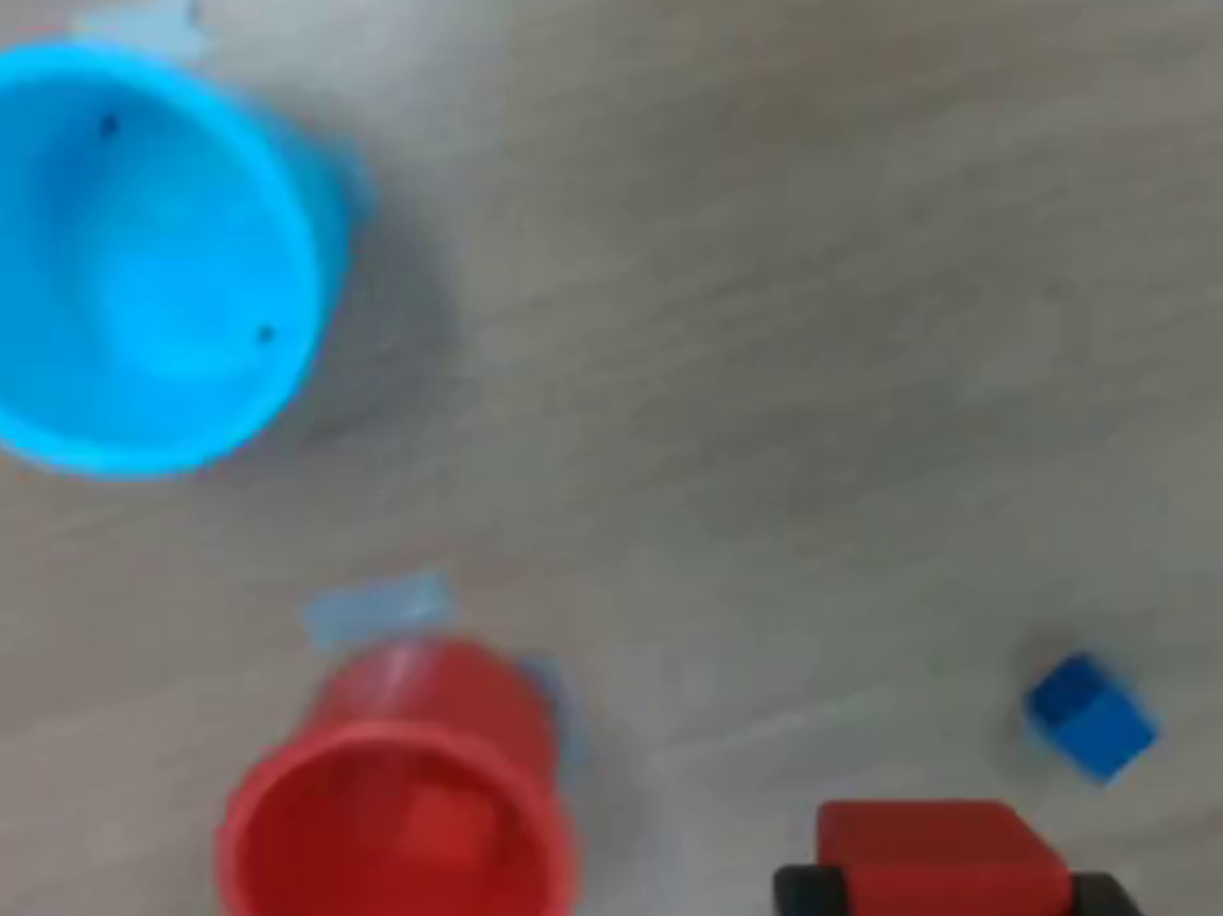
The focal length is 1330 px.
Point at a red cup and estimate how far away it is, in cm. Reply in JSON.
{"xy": [399, 879], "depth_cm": 42.0}
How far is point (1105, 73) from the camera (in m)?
0.37
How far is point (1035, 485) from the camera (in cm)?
40.7
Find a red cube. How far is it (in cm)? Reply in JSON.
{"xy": [943, 888], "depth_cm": 14.1}
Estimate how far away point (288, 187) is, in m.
0.30
